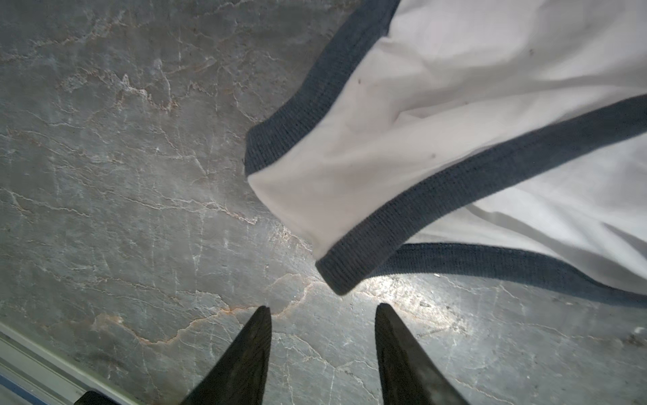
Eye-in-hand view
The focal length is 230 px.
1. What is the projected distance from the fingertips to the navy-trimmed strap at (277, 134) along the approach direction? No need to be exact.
around 6 centimeters
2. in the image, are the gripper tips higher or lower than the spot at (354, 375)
higher
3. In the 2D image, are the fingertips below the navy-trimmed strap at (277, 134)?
yes
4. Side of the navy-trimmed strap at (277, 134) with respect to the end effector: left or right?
left
